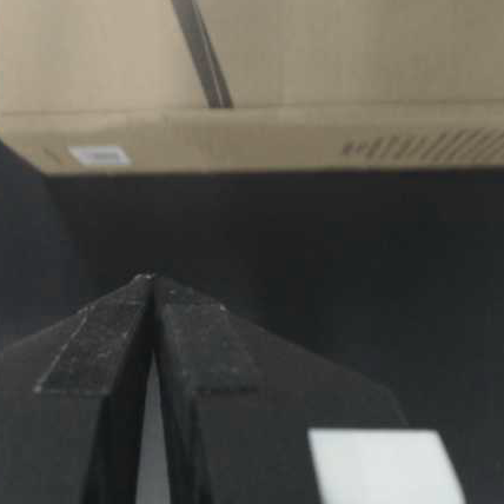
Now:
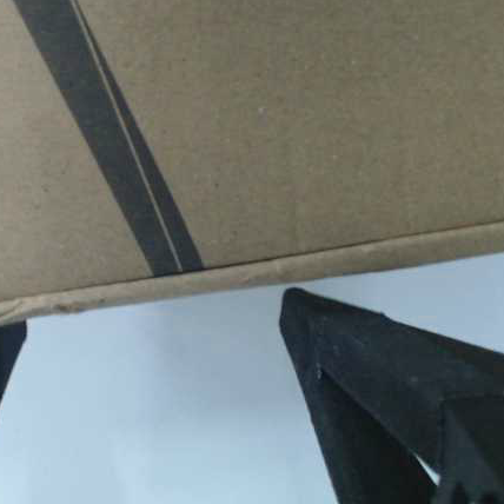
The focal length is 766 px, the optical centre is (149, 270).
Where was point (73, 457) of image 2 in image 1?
out of view
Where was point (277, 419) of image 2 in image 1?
out of view
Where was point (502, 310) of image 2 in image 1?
out of view
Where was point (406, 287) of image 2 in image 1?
out of view
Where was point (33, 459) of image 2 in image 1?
out of view
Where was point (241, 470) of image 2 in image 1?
out of view
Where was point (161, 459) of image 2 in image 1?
out of view
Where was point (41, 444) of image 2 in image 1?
out of view
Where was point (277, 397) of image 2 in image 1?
out of view
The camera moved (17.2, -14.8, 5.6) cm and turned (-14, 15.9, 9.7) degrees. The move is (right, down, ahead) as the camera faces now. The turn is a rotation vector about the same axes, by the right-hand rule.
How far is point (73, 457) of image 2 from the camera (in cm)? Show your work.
In image 1: out of view, so can't triangulate
Depth: about 27.8 cm
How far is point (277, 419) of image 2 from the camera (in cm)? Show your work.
In image 1: out of view, so can't triangulate
Depth: about 28.2 cm
